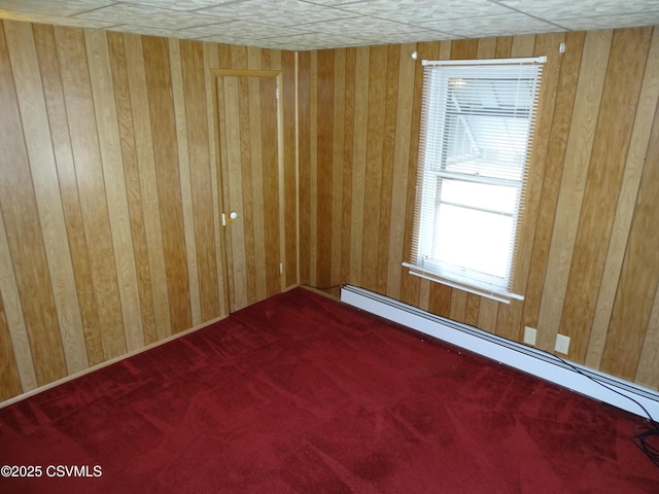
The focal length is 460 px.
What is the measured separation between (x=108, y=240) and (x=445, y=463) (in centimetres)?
260

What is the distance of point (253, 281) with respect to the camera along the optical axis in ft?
14.2

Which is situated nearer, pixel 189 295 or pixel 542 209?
pixel 542 209

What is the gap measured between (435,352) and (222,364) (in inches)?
64.1

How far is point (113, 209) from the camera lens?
3.20m

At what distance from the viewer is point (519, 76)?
2951mm

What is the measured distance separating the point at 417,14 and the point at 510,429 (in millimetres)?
2387

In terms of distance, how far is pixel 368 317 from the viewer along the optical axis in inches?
162

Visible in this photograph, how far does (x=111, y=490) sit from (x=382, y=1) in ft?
8.71

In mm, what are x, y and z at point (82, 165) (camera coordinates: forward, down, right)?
(2988, -533, -1606)

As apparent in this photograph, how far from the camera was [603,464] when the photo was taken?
2525 millimetres

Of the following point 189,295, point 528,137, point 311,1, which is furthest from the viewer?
point 189,295

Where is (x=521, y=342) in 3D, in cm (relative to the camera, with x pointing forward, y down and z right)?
(338, 70, 141)

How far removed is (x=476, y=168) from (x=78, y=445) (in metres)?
3.09

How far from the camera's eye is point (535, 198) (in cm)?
308

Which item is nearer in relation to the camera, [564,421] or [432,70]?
[564,421]

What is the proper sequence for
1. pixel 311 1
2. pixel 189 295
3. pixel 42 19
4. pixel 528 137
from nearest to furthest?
pixel 311 1 → pixel 42 19 → pixel 528 137 → pixel 189 295

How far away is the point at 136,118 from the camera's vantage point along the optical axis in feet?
10.4

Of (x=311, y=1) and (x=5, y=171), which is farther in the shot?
(x=5, y=171)

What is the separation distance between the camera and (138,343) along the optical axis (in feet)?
11.6

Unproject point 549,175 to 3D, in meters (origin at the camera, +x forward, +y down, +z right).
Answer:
(3.00, -0.47, 1.44)

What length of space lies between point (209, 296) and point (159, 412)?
3.95 feet

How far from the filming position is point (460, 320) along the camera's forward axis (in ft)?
12.0
